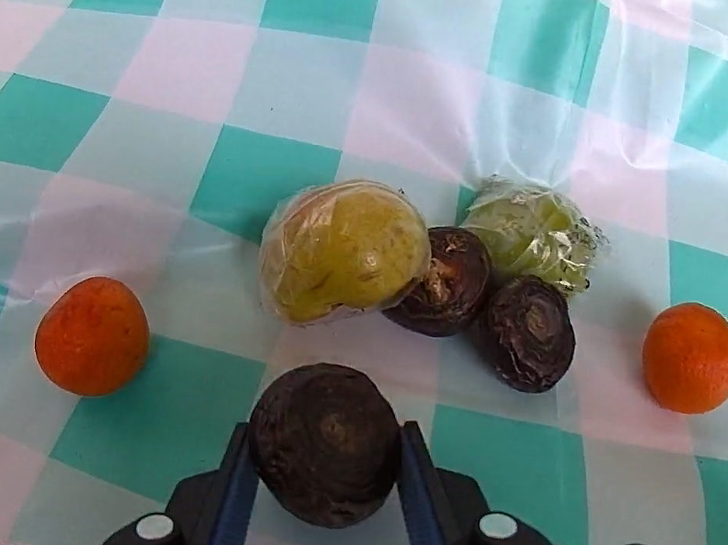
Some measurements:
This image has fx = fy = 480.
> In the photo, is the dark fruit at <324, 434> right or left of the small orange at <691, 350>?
left
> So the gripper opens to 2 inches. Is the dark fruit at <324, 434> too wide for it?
no
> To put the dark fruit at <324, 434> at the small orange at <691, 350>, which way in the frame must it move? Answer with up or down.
up
